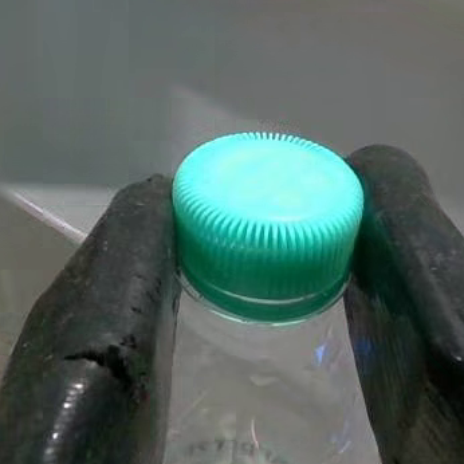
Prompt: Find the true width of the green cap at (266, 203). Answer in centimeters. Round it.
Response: 3cm.

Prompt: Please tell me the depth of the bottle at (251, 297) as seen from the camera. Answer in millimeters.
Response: 78mm.

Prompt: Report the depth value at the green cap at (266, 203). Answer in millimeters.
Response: 78mm.

